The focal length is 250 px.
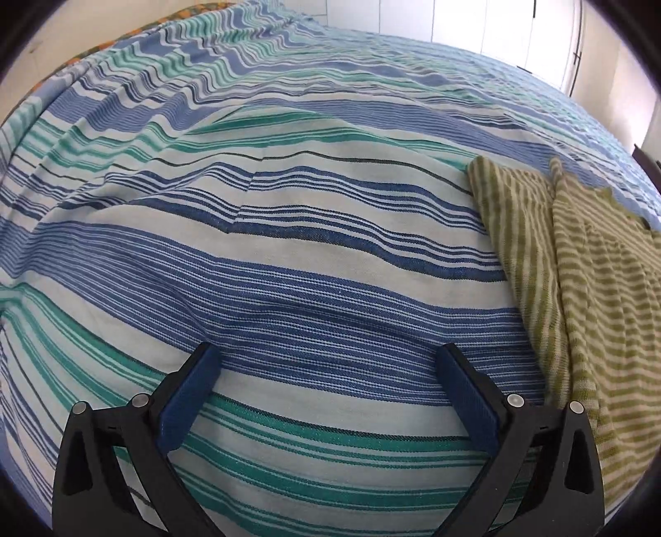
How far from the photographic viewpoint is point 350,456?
0.065m

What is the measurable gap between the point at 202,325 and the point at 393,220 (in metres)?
0.095

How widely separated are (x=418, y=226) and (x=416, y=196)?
0.020m

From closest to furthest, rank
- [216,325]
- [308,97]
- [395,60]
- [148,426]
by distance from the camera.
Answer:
[148,426] < [216,325] < [308,97] < [395,60]

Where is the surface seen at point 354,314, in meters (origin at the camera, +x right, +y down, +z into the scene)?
(0.010, 0.015, 0.092)

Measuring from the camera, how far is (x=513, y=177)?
0.441 ft

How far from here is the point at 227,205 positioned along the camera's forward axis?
0.121 m

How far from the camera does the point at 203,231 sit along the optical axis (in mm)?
112

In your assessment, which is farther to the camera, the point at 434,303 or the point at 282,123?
the point at 282,123

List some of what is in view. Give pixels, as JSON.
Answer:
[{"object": "garment", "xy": [587, 289]}]

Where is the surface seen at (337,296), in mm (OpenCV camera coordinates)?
(4, 9, 95)

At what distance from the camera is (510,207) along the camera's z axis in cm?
11.1

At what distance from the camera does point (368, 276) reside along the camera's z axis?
3.92 inches

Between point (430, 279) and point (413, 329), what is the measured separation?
0.026 metres

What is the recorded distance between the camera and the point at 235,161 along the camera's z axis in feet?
0.467

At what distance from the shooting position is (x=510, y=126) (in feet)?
0.633

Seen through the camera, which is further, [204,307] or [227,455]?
[204,307]

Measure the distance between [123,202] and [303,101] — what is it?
0.178 metres
